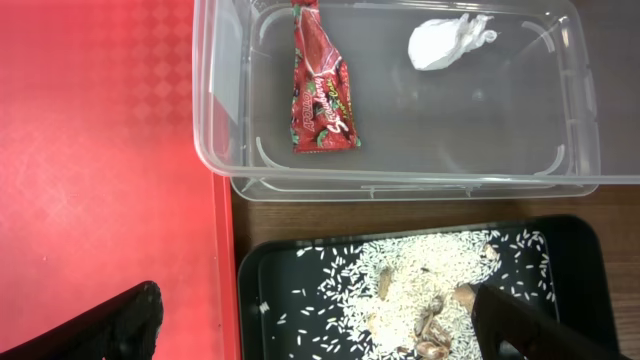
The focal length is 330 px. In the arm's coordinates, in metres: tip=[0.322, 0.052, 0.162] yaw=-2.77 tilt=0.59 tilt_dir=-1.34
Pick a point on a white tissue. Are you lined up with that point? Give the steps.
White tissue: at (446, 40)
Spot straight below the gripper: (297, 253)
Offset right in the picture ≈ 0.116 m
Offset up in the picture ≈ 0.172 m
Picture right, in the arm's axes = (cos(yaw), sin(yaw)) = (cos(-2.77), sin(-2.77)) = (-0.932, -0.363)
Picture up, in the arm's axes = (-sin(yaw), cos(yaw)) = (0.363, -0.932)
Move = offset right × picture right + offset up × picture up = 0.116 × (-0.932, -0.363) + 0.172 × (0.363, -0.932) = (-0.046, -0.202) m
Target = tip + move = (0.322, 0.052) + (-0.046, -0.202) = (0.276, -0.150) m
Distance to move = √((-0.046)² + (-0.202)²) = 0.207 m
Lined up (within 0.02 m)? 0.207 ≥ 0.02, so no
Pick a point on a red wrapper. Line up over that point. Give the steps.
Red wrapper: at (320, 90)
Spot straight below the gripper: (297, 253)
Offset right in the picture ≈ 0.016 m
Offset up in the picture ≈ 0.133 m
Picture right, in the arm's axes = (cos(yaw), sin(yaw)) = (cos(-2.77), sin(-2.77)) = (-0.932, -0.363)
Picture up, in the arm's axes = (-sin(yaw), cos(yaw)) = (0.363, -0.932)
Move = offset right × picture right + offset up × picture up = 0.016 × (-0.932, -0.363) + 0.133 × (0.363, -0.932) = (0.033, -0.130) m
Target = tip + move = (0.322, 0.052) + (0.033, -0.130) = (0.355, -0.078) m
Distance to move = √(0.033² + (-0.130)²) = 0.134 m
Lined up to begin with (within 0.02 m)? 0.134 ≥ 0.02, so no
